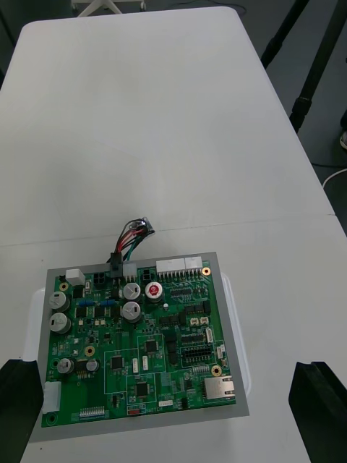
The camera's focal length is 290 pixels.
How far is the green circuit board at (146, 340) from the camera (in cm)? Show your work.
Real size ≈ 17.1 cm
Edge pixels: (48, 352), (221, 332)
Apparent size = sqrt((221 - 48)^2 + (352 - 332)^2) = 174 px
Depth = focal length * real size / apparent size = 290 * 17.1 / 174 = 28.5 cm
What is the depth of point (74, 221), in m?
0.54
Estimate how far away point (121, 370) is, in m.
0.27
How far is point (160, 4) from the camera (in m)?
2.64
